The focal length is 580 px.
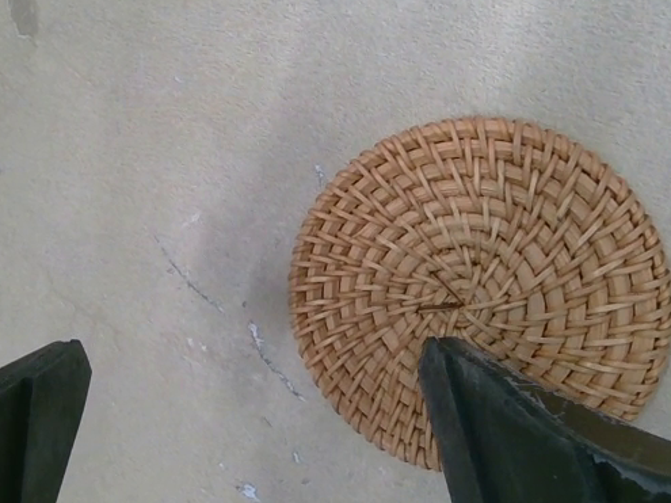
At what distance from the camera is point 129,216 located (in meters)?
0.198

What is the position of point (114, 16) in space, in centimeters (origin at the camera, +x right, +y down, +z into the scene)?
(-7.6, -8.1, 19.4)

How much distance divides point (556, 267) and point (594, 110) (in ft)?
0.132

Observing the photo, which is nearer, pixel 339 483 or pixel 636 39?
pixel 636 39

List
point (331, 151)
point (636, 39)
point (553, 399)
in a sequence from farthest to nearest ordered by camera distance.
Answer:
point (331, 151) > point (636, 39) > point (553, 399)

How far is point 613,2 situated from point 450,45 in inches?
1.55

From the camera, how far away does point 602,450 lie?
0.079 metres

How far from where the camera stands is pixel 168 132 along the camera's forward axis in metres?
0.191

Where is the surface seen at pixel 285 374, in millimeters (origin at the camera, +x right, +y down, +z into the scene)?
(-16, 39, 184)

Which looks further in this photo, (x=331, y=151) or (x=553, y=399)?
(x=331, y=151)

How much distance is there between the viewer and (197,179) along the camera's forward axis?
0.189 m

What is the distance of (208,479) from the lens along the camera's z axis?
0.197m

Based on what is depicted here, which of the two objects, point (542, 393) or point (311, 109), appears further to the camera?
point (311, 109)

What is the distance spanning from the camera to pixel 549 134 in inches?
5.95

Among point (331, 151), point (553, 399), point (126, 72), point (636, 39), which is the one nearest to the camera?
point (553, 399)

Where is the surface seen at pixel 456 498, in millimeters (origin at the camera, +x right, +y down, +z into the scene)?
(26, 55, 131)

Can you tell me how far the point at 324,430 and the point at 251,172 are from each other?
0.084 metres

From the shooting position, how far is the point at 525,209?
15.4cm

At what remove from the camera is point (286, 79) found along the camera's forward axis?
176 millimetres

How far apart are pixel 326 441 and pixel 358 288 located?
0.051 meters

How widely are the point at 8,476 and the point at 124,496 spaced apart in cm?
12.1

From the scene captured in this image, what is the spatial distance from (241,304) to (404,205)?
0.204ft

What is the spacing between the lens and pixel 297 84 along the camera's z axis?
175 millimetres
